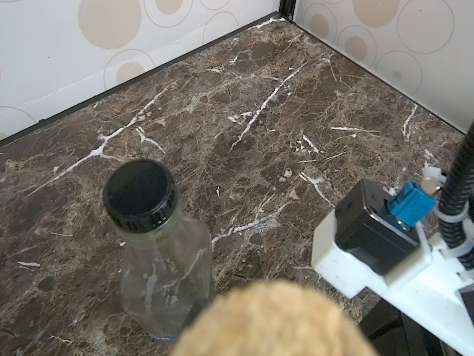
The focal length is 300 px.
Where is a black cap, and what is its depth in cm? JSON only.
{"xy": [141, 194], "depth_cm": 12.3}
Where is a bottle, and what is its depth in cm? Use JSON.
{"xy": [168, 280], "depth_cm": 16.8}
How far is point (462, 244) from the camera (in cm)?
14.4
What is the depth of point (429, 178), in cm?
14.4
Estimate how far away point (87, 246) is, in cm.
37.1
